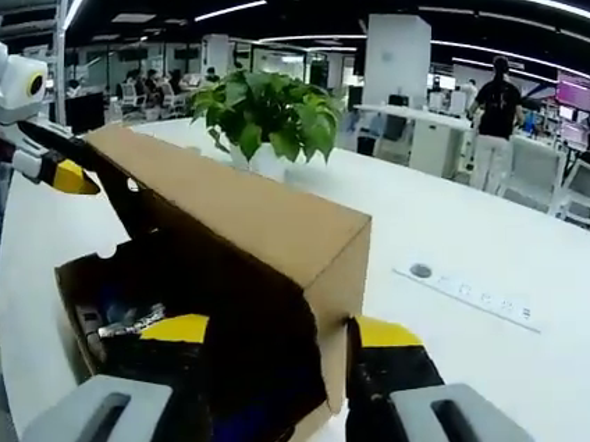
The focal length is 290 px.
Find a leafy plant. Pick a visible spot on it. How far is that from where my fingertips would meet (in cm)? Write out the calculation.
Where the fingertips would meet: at (302, 299), depth ≈ 12.8 cm
Leafy plant: at (256, 107), depth ≈ 63.0 cm
Ahead = object depth − fingertip depth = 63.0 − 12.8 = 50.2 cm
Right of the fingertips ≈ -5.7 cm
Down from the fingertips ≈ -21.2 cm
Total distance = √(ahead² + right² + down²) = √(50.2² + (-5.7)² + (-21.2)²) = 54.8 cm
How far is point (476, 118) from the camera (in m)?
2.316
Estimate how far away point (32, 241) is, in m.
0.428
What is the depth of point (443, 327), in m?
0.317
